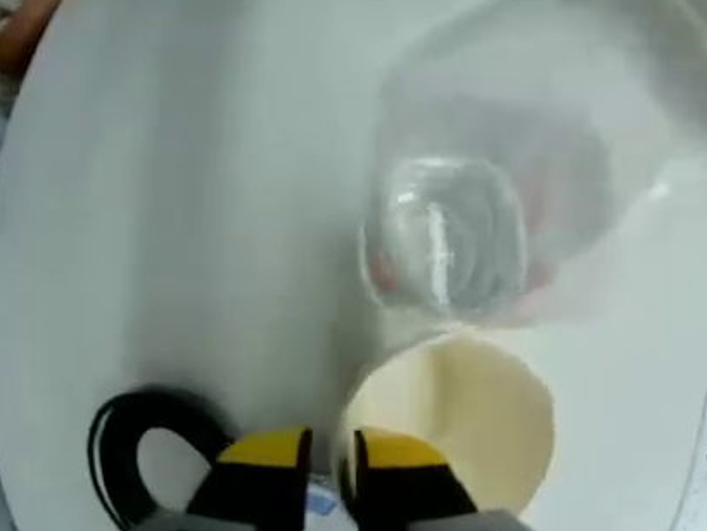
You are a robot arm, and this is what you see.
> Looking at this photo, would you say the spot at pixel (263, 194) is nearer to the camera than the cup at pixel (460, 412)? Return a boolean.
False
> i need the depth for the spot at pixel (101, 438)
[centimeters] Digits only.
14.7
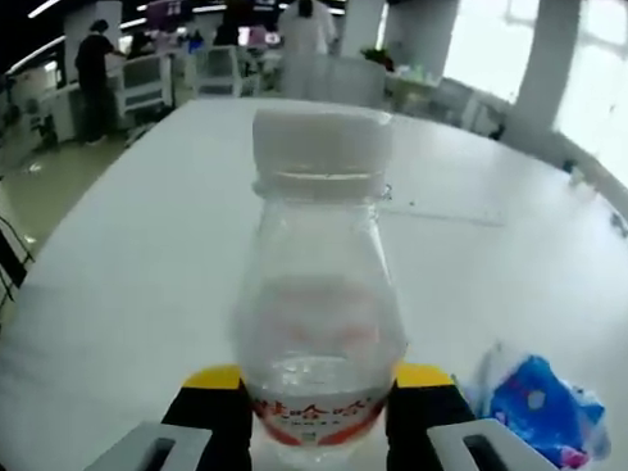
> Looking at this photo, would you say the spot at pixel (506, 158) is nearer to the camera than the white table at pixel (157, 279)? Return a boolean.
False
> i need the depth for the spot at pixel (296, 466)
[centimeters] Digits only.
12.7
